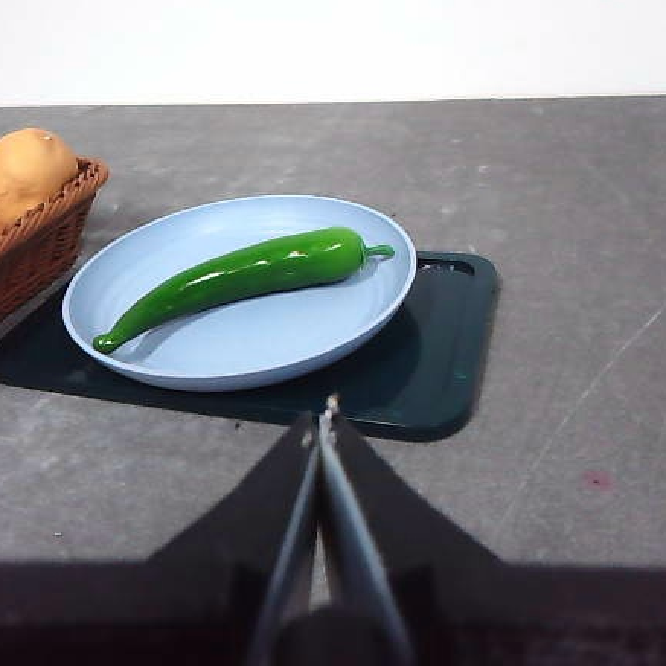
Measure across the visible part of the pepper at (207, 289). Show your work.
Real size ≈ 14.2 cm
Opposite edges: (119, 317), (363, 242)
Apparent size = √((363 - 119)² + (317 - 242)²) = 255 px
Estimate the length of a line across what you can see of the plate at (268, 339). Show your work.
Real size ≈ 18.8 cm
Opposite edges: (66, 328), (415, 258)
Apparent size = √((415 - 66)² + (328 - 258)²) = 356 px
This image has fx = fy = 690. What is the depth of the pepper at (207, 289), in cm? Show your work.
Depth = focal length × real size / apparent size = 690 × 14.2 / 255 = 38.4 cm
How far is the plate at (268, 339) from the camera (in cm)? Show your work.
Depth = focal length × real size / apparent size = 690 × 18.8 / 356 = 36.4 cm
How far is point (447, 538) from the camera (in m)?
0.08
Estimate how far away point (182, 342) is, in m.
0.38
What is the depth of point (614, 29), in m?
0.64
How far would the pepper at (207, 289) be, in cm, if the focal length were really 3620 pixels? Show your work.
Depth = focal length × real size / apparent size = 3620 × 14.2 / 255 = 201.6 cm
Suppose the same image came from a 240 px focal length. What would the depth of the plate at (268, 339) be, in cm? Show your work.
Depth = focal length × real size / apparent size = 240 × 18.8 / 356 = 12.7 cm
